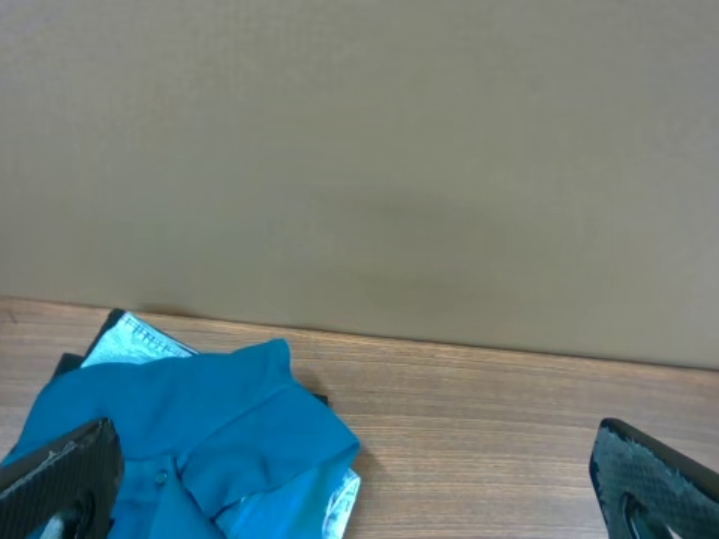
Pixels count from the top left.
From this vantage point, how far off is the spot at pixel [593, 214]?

I'd estimate 43.2 centimetres.

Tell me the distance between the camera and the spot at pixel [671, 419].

I'd estimate 60.6 centimetres.

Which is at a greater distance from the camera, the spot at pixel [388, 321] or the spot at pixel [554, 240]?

Looks like the spot at pixel [388, 321].

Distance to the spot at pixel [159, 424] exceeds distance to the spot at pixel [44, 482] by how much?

Close to 33.1 centimetres.

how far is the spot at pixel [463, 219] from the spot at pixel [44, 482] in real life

Close to 40.2 centimetres.

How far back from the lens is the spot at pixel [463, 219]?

I'd estimate 44.0 centimetres.

